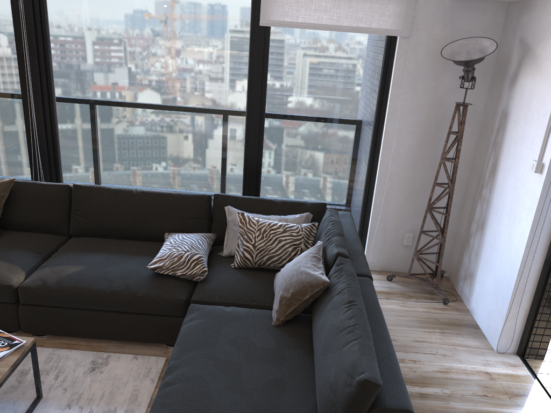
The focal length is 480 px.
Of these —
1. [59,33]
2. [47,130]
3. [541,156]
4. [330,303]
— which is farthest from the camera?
[47,130]

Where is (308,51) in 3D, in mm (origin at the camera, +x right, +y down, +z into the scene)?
(235, -1157, 3395)

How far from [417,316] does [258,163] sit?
5.29 feet

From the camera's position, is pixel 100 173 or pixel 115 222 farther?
pixel 100 173

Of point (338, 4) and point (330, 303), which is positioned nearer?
point (330, 303)

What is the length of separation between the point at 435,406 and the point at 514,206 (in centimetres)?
128

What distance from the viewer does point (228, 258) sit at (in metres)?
3.07

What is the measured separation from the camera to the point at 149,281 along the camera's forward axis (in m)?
2.74

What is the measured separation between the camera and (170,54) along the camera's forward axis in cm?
343

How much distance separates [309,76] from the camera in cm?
345

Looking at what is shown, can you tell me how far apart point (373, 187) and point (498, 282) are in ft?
3.76

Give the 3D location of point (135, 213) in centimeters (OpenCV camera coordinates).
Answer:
(-95, 0, 322)

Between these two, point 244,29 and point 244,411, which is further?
point 244,29

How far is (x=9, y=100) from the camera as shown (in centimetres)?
359

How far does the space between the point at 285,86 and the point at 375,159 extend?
2.87 ft

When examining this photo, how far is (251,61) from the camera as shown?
11.2ft

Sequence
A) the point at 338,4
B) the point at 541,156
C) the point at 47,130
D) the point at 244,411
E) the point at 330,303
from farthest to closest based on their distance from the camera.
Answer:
the point at 47,130
the point at 338,4
the point at 541,156
the point at 330,303
the point at 244,411

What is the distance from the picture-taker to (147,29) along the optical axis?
11.1 feet

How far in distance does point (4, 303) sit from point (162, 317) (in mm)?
901

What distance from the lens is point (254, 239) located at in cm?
291

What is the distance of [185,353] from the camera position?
2.18 m

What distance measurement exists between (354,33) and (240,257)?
5.80 ft

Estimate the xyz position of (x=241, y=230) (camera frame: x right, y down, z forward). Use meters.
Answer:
(-0.21, 0.10, 2.96)
